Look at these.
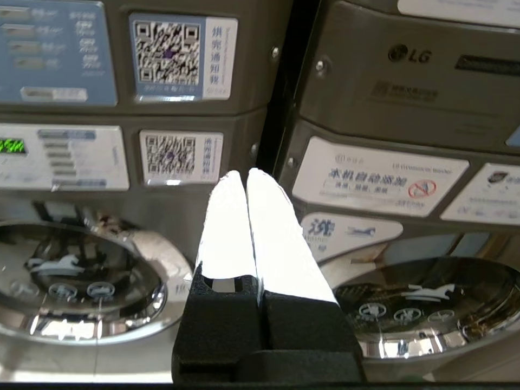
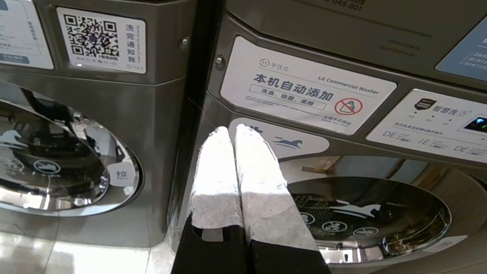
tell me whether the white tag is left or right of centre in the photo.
right

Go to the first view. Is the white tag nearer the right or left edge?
right

